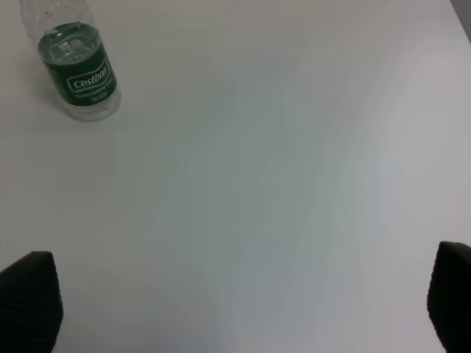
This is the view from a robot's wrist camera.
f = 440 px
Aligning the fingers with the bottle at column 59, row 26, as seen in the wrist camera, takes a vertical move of 5 cm up.
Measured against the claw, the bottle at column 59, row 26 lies left.
